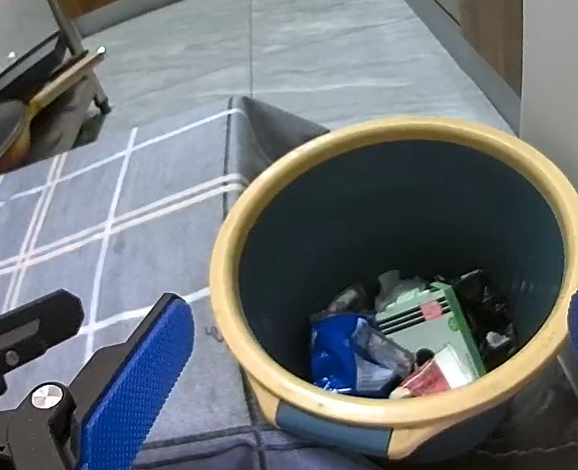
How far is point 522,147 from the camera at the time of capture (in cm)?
31.1

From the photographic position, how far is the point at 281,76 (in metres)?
1.02

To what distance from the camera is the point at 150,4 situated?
64.72 inches

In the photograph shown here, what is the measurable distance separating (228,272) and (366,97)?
0.65 metres

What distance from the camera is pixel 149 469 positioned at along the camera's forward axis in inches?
11.22

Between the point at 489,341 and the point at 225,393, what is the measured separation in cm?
23.7

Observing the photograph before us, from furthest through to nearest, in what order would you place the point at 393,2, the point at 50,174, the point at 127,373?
the point at 393,2 > the point at 50,174 > the point at 127,373

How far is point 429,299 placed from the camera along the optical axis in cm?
38.1

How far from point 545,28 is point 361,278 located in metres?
0.31

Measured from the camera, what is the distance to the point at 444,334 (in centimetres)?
37.4

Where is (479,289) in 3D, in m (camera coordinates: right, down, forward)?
(0.180, 0.056, 0.422)

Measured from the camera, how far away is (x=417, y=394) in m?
0.35

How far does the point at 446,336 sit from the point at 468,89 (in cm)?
59.6

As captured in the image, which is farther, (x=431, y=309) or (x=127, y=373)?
(x=431, y=309)

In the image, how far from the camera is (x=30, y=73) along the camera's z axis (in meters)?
0.92

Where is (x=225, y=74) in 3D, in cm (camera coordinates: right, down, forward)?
(-16.7, -38.5, 110.1)

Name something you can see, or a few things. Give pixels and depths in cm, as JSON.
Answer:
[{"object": "grey checked cloth", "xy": [109, 210], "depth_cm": 46.9}]

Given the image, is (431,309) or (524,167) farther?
(431,309)
